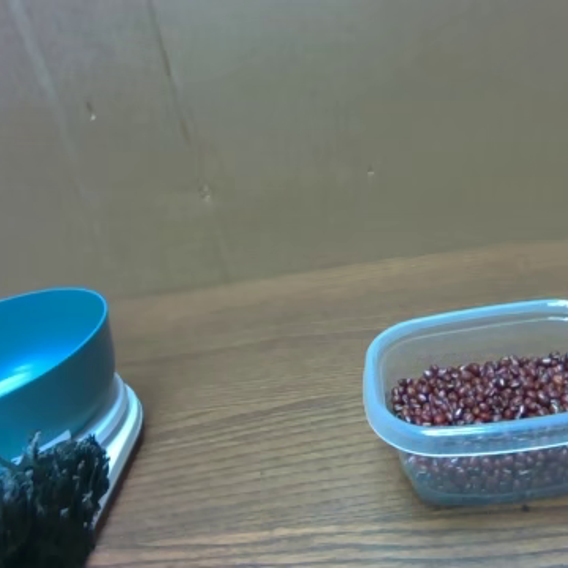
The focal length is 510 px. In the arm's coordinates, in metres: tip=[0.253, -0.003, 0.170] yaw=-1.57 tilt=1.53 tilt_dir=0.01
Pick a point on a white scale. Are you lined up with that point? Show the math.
White scale: at (114, 428)
Going straight down, the gripper lands: below the picture
Offset right in the picture ≈ -0.203 m
Offset up in the picture ≈ 0.212 m
Picture right, in the arm's axes = (cos(yaw), sin(yaw)) = (cos(-1.57), sin(-1.57)) = (0.001, -1.000)
Picture up, in the arm's axes = (-sin(yaw), cos(yaw)) = (1.000, 0.001)
Move = offset right × picture right + offset up × picture up = -0.203 × (0.001, -1.000) + 0.212 × (1.000, 0.001) = (0.212, 0.203) m
New position = tip + move = (0.253, -0.003) + (0.212, 0.203) = (0.465, 0.200) m
Length of the move = √(0.212² + 0.203²) = 0.294 m
Lined up (within 0.02 m)? 0.294 ≥ 0.02, so no
